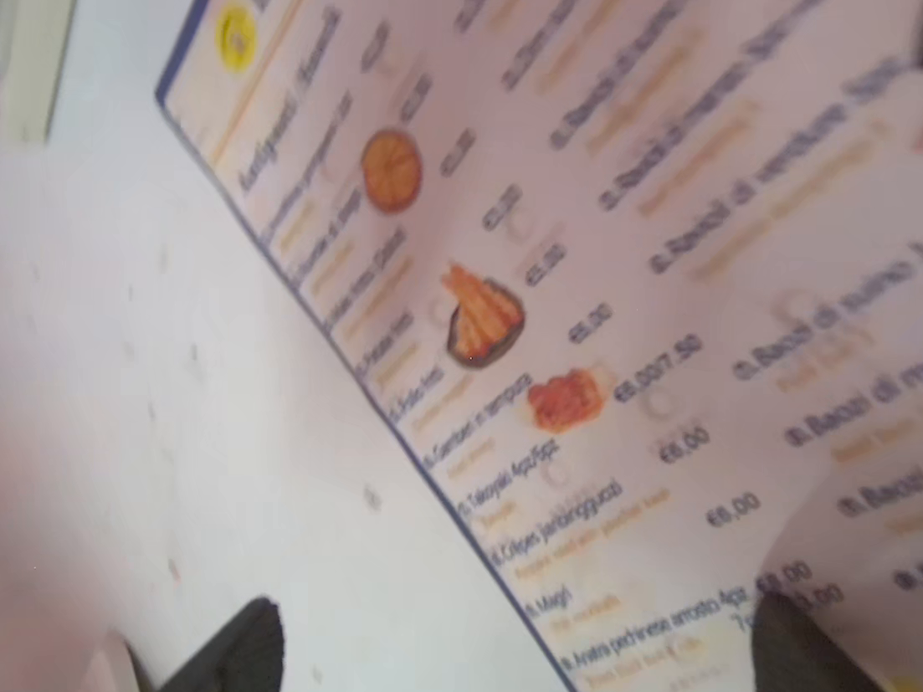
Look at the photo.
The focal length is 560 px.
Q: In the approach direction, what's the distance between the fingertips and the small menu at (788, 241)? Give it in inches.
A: 0.6in
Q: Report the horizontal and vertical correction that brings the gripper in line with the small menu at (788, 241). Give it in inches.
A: 1.5in right, then 2.3in up
